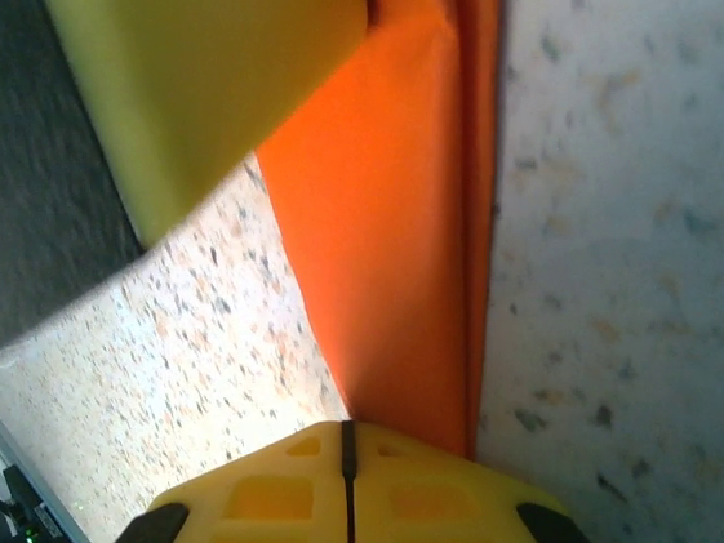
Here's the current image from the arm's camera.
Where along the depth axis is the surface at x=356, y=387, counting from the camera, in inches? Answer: 3.4 in
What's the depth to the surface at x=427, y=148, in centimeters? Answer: 6.1 cm
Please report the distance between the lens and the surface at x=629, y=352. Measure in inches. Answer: 2.3 in
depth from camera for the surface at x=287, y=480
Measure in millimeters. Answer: 69 mm
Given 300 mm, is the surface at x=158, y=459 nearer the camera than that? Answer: yes
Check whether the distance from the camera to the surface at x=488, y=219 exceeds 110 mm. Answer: no
